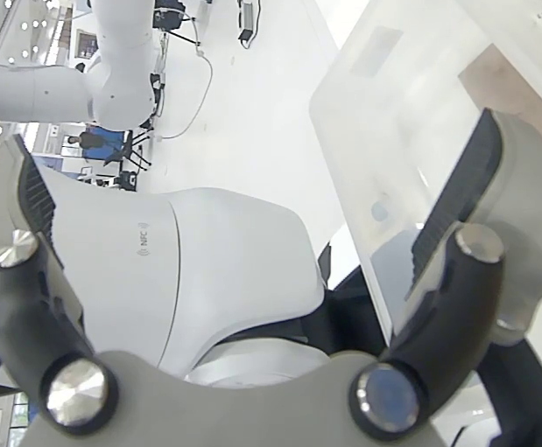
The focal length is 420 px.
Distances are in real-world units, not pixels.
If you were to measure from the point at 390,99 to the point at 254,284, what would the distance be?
25.9cm

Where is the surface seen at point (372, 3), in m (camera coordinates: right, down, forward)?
(0.097, -0.193, 0.350)

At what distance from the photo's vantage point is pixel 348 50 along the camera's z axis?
0.397 meters

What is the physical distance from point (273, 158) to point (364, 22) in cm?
179.7

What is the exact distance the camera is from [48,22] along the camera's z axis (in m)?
4.436

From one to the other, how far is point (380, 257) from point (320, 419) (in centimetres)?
32.7

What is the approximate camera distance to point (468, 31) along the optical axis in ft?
1.215

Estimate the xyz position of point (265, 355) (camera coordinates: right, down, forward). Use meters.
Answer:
(-0.003, 0.144, 0.519)

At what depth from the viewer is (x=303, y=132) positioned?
191.6cm

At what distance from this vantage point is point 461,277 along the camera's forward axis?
7.6 centimetres

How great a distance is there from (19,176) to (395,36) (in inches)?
15.22

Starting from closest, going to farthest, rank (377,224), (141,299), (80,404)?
(80,404) → (377,224) → (141,299)

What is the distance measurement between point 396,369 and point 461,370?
0.011m

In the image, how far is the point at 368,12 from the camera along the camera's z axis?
0.359 m

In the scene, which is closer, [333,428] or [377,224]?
[333,428]

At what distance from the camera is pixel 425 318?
7.4cm

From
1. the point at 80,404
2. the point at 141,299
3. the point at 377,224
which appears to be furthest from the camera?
the point at 141,299

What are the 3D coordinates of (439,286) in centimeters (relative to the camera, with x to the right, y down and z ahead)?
(2.8, 1.0, 7.7)

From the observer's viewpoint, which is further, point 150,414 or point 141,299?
point 141,299

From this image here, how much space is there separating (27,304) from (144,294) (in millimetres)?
398

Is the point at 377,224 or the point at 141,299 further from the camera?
the point at 141,299

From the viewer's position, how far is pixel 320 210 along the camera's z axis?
1806mm

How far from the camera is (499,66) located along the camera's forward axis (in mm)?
348
